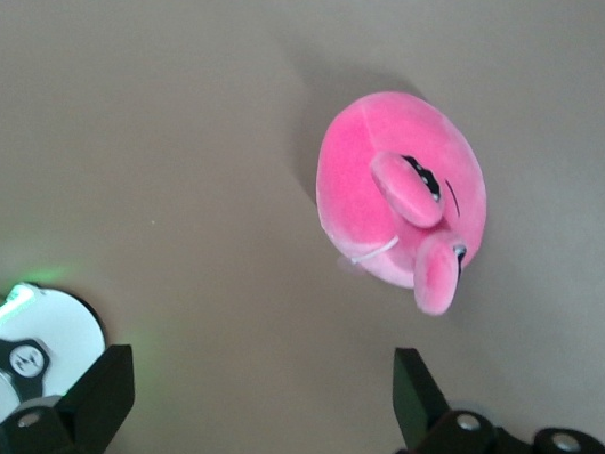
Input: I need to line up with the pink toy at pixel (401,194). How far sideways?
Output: right: 0.082 m
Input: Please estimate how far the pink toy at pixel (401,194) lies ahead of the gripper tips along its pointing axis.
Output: 0.133 m
